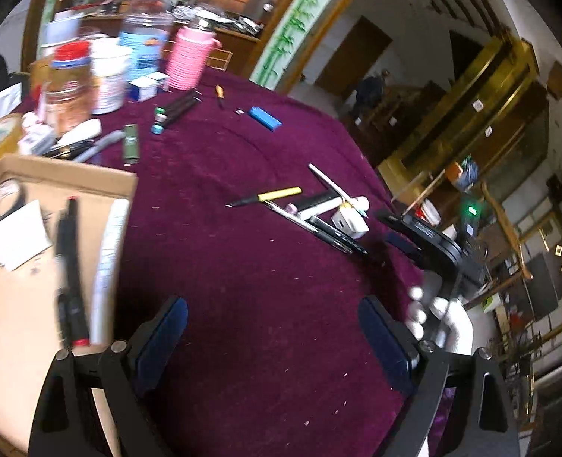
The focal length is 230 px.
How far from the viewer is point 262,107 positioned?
0.507m

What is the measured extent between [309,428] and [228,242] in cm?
21.9

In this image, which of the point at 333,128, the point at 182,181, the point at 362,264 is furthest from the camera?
the point at 333,128

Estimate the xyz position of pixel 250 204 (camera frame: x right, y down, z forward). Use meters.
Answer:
(-0.039, -0.032, 0.299)

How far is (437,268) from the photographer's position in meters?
0.220

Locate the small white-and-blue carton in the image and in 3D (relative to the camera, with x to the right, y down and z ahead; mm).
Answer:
(145, 87), at (-241, -257, 302)

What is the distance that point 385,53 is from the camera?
3.554 metres

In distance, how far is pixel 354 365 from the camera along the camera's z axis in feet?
0.744

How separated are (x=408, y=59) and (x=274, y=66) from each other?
14.333 feet

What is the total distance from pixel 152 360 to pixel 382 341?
9.4 centimetres

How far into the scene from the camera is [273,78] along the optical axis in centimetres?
119.2

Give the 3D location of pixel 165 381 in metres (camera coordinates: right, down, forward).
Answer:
(-0.092, 0.124, 0.137)

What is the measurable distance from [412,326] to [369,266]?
0.134m

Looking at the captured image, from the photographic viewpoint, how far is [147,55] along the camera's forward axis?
0.274 m

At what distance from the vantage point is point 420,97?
8.993 feet

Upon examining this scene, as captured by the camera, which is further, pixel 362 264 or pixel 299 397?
pixel 362 264

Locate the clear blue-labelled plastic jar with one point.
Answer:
(145, 37)

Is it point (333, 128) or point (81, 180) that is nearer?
point (81, 180)

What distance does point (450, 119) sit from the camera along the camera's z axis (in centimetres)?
149.8
